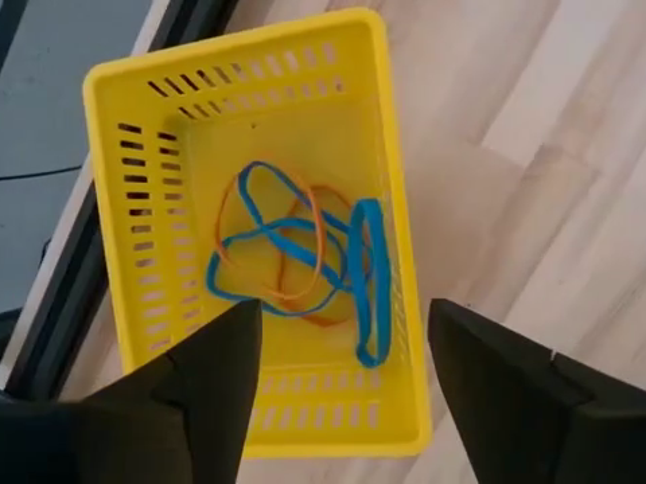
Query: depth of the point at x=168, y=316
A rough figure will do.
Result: Approx. 0.19 m.
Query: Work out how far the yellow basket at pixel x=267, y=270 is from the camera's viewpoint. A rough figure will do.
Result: Approx. 0.21 m.
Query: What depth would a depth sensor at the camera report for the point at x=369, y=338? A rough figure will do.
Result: Approx. 0.20 m.
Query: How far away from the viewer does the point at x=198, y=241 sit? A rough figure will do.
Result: Approx. 0.21 m.
